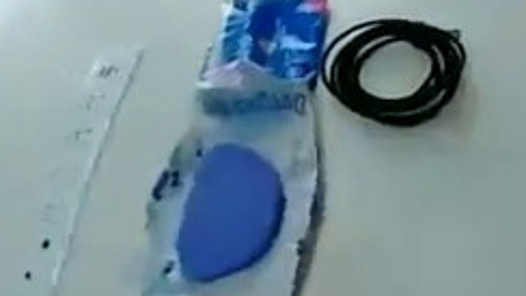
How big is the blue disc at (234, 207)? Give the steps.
Real size ≈ 10.5 cm
Opposite edges: (212, 281), (253, 149)
Apparent size = √((253 - 212)² + (281 - 149)²) = 138 px
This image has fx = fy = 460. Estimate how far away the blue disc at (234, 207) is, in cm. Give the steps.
Distance = focal length × real size / apparent size = 460 × 10.5 / 138 = 35.0 cm
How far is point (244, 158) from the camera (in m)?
0.35
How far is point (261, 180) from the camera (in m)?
0.33
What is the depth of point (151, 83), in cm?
42.7
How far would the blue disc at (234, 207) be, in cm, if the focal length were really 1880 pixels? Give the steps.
Distance = focal length × real size / apparent size = 1880 × 10.5 / 138 = 143.0 cm
